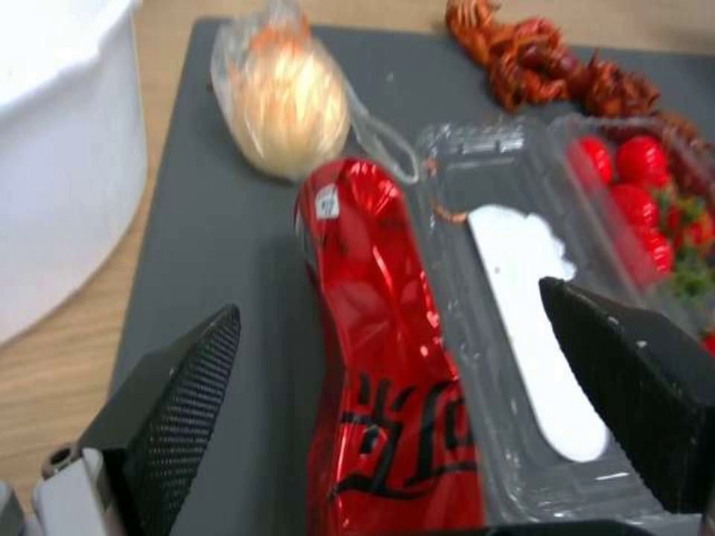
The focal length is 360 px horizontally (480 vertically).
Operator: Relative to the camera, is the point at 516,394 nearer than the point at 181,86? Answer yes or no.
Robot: Yes.
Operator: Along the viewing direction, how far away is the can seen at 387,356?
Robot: 14.7 cm.
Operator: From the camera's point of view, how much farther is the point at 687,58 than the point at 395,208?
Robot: 26.3 cm.
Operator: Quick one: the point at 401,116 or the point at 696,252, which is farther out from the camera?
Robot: The point at 401,116.
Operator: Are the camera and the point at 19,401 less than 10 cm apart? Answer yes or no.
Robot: No.
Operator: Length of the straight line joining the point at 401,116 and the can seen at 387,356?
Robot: 21.5 cm.
